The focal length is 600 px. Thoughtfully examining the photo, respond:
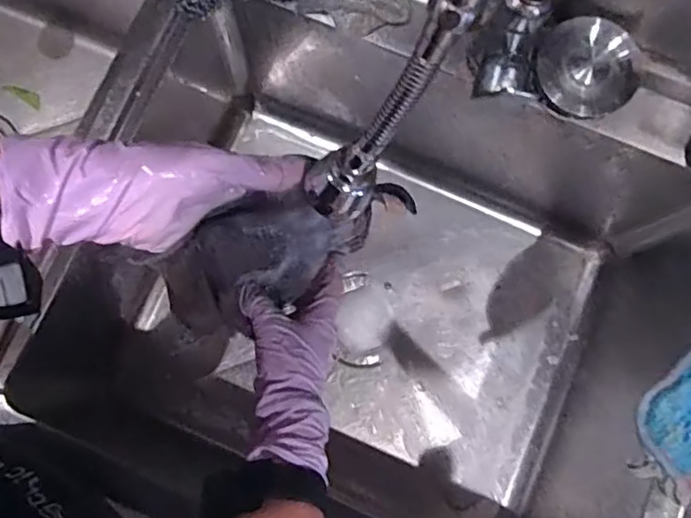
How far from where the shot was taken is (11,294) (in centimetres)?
30.6

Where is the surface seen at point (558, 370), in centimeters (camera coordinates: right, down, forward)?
(25.4, 13.4, 72.8)

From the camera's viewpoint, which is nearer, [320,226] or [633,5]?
[320,226]

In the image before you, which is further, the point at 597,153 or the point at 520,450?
the point at 520,450

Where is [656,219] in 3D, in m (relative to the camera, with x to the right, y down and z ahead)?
(0.321, -0.041, 0.636)

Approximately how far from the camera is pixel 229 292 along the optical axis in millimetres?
415

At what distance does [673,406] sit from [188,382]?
1.651ft

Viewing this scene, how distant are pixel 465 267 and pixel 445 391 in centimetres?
15.5

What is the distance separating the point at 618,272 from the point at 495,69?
373 mm

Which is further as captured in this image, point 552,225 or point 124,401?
point 552,225

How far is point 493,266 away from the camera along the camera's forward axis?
757mm

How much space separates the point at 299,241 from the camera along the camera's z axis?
0.39 m

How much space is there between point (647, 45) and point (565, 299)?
1.054 feet

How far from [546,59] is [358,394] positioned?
0.42 metres

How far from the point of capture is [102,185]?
0.33 meters

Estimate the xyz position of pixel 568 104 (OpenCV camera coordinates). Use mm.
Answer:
(191, -132, 523)

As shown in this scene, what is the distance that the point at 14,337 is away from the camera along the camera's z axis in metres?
0.47

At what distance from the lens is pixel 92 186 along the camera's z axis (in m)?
0.32

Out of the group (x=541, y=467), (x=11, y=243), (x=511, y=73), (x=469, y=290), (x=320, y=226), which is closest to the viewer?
(x=11, y=243)

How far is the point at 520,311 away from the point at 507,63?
1.173 feet

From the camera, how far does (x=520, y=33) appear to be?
18.72 inches

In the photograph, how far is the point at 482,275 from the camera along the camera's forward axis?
75.5 centimetres

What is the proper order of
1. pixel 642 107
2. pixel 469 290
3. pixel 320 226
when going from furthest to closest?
pixel 469 290, pixel 642 107, pixel 320 226
